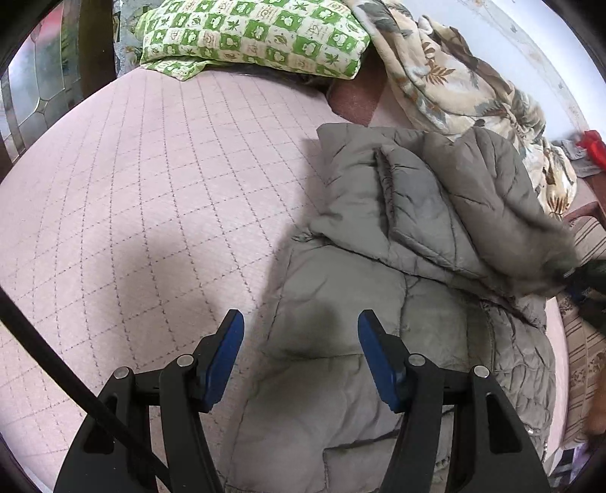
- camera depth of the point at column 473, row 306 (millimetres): 223
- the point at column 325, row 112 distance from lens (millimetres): 403
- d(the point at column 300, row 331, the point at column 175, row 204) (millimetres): 168
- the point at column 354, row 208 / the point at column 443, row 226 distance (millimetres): 84
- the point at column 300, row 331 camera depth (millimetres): 144
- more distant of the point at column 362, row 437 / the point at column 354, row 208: point at column 354, row 208
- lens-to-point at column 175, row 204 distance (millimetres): 202
